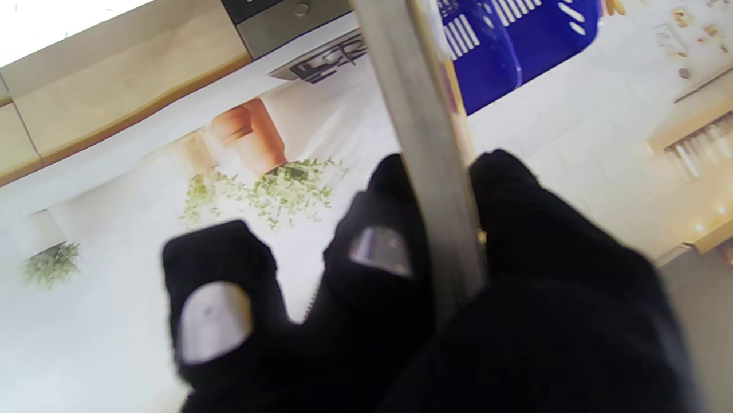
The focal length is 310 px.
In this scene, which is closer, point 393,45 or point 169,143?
point 393,45

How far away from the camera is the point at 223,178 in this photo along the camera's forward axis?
516mm

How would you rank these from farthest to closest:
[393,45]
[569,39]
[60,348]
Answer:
1. [60,348]
2. [569,39]
3. [393,45]

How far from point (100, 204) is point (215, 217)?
182 mm

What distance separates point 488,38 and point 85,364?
0.704 meters

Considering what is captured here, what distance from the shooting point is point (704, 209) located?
21.32 inches

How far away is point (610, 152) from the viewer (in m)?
0.542

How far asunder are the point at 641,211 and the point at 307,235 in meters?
0.579

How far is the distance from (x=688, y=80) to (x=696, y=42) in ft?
0.202

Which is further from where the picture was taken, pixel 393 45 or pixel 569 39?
pixel 569 39

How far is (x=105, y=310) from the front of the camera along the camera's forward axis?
0.483 meters

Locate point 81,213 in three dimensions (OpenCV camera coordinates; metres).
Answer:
(-0.439, 0.010, 0.496)

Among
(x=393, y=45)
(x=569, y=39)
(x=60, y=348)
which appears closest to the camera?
(x=393, y=45)

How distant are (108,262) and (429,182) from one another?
0.593m

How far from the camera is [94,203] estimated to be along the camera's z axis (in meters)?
0.499

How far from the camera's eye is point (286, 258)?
0.513 metres

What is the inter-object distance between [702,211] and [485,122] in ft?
1.378

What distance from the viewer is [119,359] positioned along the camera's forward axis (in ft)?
1.543

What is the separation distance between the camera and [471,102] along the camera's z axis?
35.7cm

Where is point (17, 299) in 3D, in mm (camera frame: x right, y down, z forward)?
(-517, 140, 467)

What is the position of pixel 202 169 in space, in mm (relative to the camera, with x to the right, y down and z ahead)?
(-252, -62, 514)

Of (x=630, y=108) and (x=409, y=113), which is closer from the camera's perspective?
(x=409, y=113)

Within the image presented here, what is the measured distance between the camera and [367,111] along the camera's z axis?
20.68 inches
